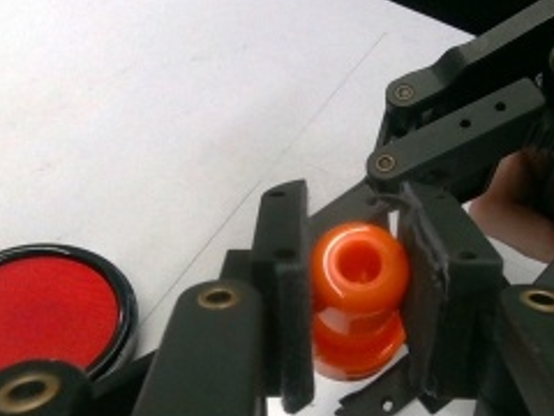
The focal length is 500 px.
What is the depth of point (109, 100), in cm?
27.4
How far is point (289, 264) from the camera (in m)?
0.078
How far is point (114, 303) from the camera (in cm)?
18.7
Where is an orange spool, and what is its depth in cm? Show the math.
Position in the image: (361, 269)
Opposite edges: (360, 223), (360, 377)
Size in pixels = 377 - 223 = 154 px
True size: about 3.1 cm
Depth = focal length * true size / size in pixels = 500 * 3.1 / 154 = 10.1 cm
